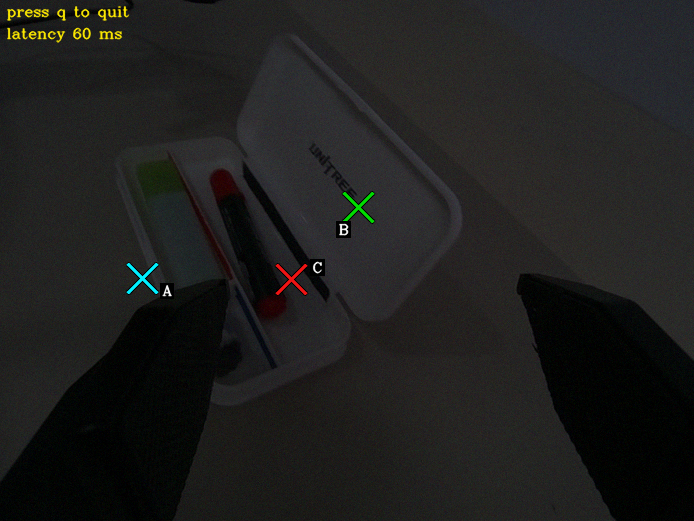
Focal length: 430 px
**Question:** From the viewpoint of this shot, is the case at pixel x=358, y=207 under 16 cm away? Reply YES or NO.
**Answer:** NO

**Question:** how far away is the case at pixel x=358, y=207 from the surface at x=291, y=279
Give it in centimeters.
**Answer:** approximately 6.4 cm

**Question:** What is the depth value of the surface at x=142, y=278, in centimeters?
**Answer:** approximately 24.9 cm

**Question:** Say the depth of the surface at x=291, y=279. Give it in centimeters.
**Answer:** approximately 27.6 cm

